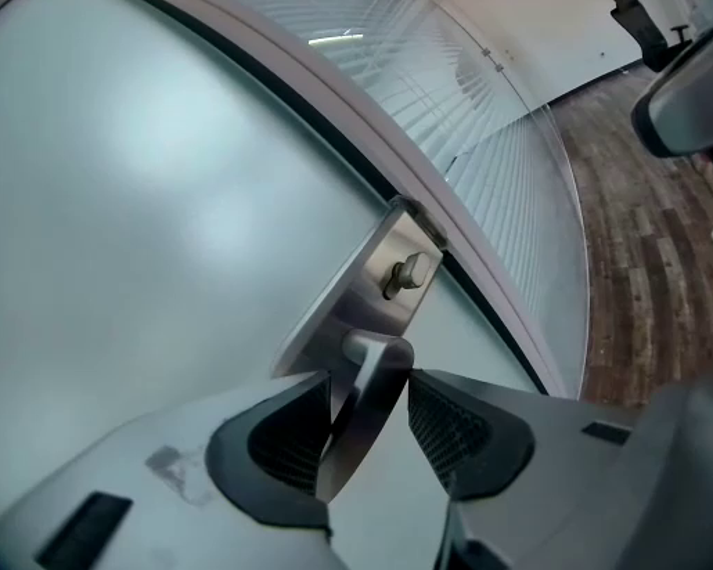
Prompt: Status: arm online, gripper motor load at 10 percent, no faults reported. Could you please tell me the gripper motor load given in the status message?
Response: The gripper motor load is 10 percent.

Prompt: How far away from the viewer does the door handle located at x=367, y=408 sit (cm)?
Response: 9.0 cm

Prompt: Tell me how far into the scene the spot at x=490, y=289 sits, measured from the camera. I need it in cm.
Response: 21.1 cm

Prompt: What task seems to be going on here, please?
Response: Gripping a door handle

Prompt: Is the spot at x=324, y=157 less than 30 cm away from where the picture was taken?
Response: yep

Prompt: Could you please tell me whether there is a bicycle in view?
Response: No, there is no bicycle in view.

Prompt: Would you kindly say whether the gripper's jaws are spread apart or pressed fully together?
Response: The gripper's jaws are spread apart.

